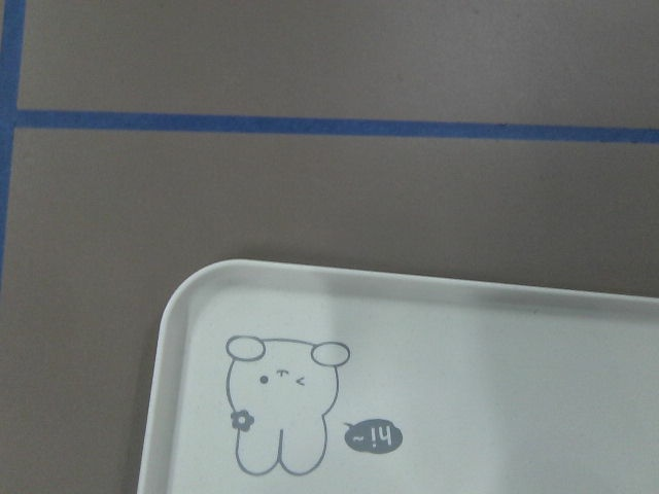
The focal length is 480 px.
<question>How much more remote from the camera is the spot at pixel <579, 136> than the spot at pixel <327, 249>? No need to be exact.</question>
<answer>4 cm farther.</answer>
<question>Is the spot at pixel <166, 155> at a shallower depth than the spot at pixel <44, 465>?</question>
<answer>no</answer>
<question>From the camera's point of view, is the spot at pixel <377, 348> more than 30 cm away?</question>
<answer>no</answer>
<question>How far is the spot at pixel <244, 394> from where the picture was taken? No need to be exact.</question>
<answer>Approximately 23 cm.</answer>
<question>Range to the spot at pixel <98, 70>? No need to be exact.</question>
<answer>25 cm or so.</answer>
